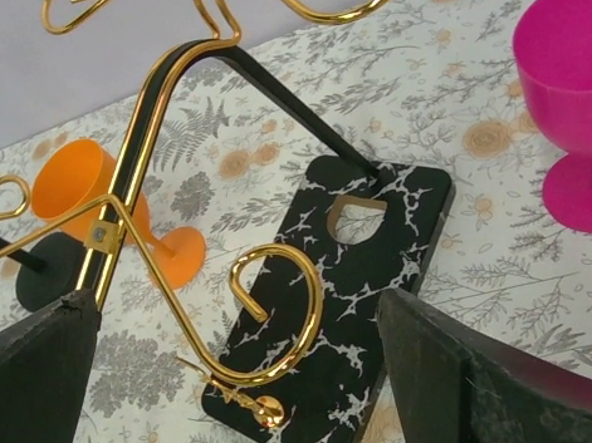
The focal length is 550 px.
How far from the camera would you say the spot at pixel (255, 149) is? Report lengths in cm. The range from the camera to the spot at pixel (255, 149) is 60.7 cm.
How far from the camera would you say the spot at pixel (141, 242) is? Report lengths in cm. The range from the camera to the spot at pixel (141, 242) is 26.1 cm.
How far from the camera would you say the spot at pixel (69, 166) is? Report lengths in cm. The range from the camera to the spot at pixel (69, 166) is 48.3 cm.
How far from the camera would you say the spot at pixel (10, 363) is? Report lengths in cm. The range from the camera to the spot at pixel (10, 363) is 8.9 cm.
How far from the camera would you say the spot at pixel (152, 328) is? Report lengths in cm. The range from the camera to the spot at pixel (152, 328) is 54.9 cm.
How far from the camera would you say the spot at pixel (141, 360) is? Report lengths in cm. The range from the camera to the spot at pixel (141, 360) is 53.4 cm.
